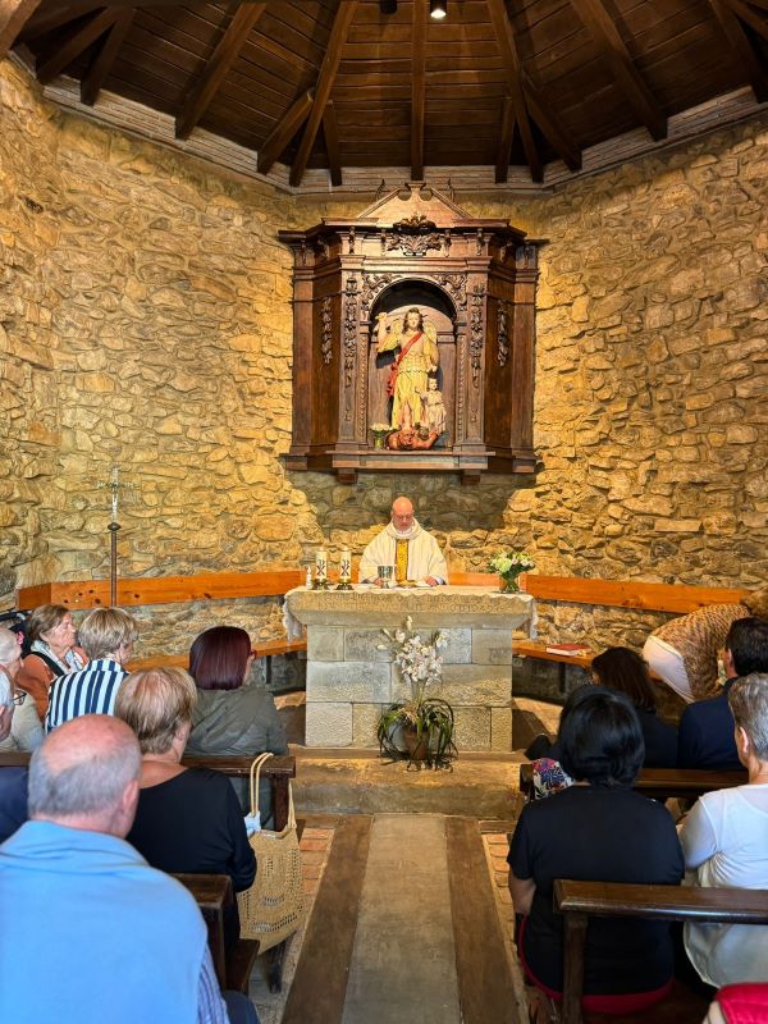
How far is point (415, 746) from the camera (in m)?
4.961
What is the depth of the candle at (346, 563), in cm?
560.9
